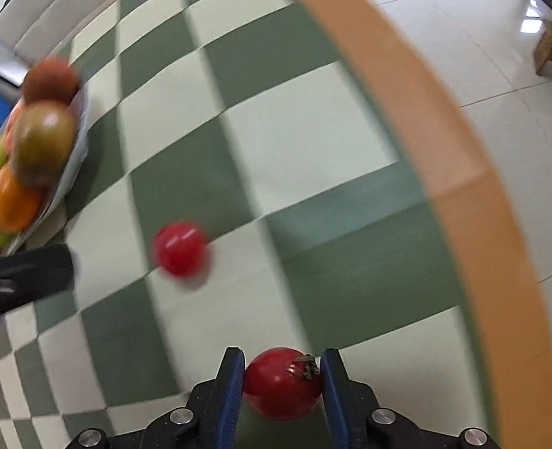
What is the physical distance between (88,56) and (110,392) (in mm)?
355

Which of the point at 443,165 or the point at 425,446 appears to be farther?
the point at 443,165

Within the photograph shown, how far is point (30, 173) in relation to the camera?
0.588 feet

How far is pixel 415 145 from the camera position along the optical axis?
0.489 feet

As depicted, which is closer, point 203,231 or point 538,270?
point 538,270

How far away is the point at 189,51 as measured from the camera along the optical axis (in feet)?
0.707

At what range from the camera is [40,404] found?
20.2cm

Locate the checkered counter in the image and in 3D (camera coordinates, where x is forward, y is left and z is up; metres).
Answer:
(284,148), at (0.171, -0.004, 0.043)

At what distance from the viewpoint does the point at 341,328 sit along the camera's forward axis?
14.1cm

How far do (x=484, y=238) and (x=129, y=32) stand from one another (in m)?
0.357

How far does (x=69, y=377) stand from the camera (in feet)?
0.629

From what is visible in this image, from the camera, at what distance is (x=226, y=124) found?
18.6cm

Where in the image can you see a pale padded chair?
[52, 2]

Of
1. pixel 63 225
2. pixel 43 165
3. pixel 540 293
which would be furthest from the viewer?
pixel 63 225

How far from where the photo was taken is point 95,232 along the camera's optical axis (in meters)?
0.206

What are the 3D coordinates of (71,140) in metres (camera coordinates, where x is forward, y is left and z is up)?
(0.186, 0.148, 0.068)

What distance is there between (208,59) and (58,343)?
0.259 meters

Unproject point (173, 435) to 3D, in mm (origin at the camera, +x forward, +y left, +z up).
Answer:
(61, 27, -52)

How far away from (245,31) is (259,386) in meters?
0.231
